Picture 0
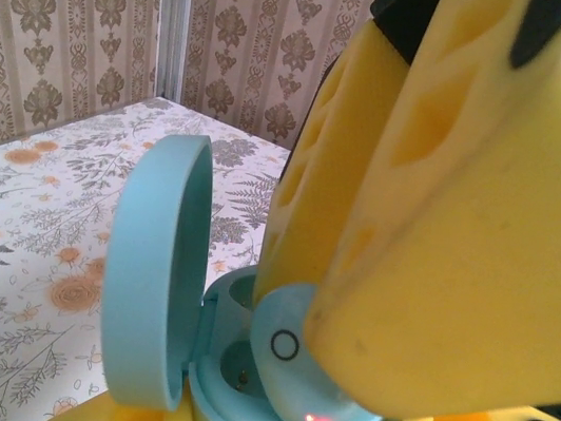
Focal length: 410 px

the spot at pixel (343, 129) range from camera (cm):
7.8
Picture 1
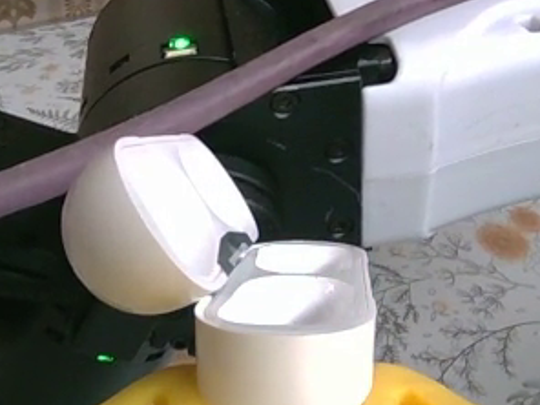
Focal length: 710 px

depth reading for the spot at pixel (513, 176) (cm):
17.2
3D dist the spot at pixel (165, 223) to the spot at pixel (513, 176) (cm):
11.7
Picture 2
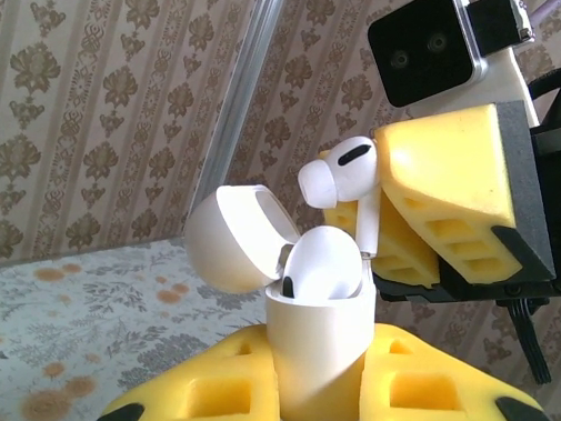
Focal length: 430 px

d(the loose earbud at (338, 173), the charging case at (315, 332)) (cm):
4.6
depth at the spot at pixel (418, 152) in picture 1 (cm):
15.9
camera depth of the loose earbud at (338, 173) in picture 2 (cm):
10.9
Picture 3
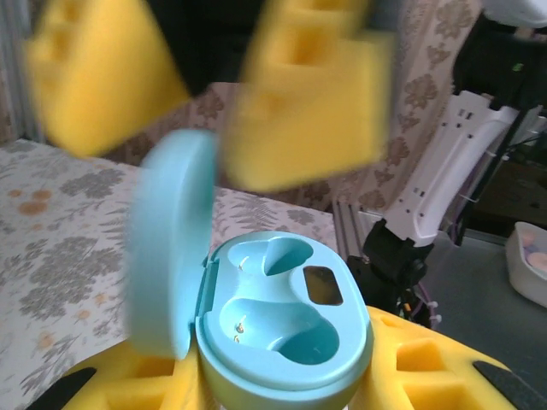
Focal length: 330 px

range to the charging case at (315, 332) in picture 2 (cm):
7.6
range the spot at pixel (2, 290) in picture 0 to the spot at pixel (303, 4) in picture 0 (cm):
62.3
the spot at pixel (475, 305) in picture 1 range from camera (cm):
48.8
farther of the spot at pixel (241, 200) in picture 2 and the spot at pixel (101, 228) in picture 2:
spot at pixel (101, 228) in picture 2
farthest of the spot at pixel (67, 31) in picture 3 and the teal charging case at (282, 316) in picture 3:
spot at pixel (67, 31) in picture 3
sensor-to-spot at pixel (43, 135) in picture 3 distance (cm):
77.1
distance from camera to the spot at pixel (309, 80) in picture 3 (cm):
6.8
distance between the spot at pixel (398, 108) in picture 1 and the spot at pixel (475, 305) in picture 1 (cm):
36.6
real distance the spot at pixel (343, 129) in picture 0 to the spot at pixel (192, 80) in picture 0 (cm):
85.9
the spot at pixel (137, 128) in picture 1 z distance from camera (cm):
12.3
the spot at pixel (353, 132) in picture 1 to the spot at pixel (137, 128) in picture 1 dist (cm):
5.0
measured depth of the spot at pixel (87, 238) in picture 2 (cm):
82.7
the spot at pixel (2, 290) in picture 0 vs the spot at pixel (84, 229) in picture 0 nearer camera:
spot at pixel (2, 290) in picture 0
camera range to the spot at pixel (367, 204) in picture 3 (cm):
81.3
